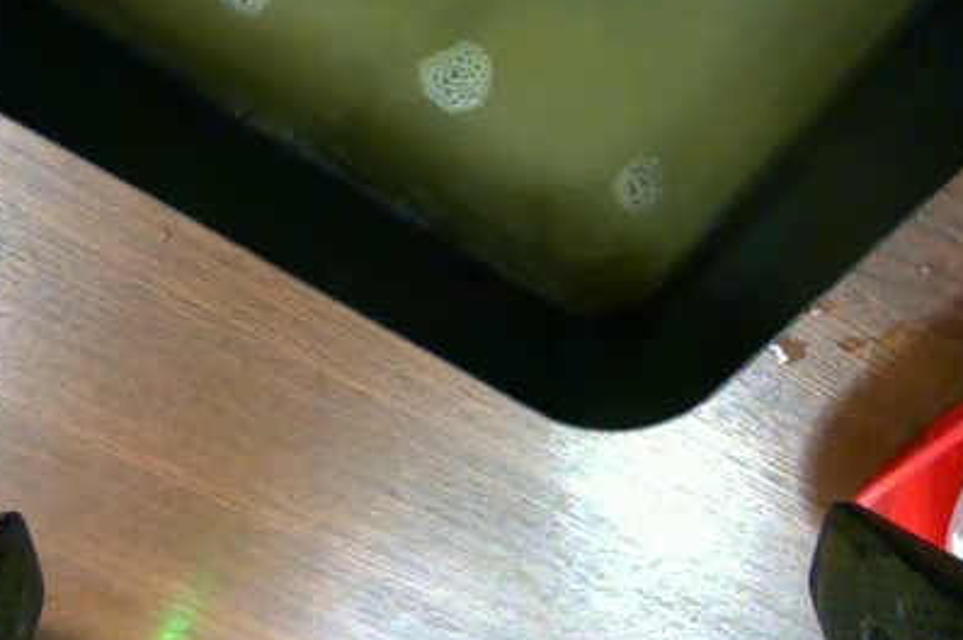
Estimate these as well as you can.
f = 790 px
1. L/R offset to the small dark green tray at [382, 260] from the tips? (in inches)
Around 0.4 in to the left.
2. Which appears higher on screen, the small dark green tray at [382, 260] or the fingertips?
In the photo, the small dark green tray at [382, 260] appears higher than the fingertips.
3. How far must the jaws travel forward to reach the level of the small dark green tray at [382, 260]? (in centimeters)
The small dark green tray at [382, 260]: 8.8 cm.
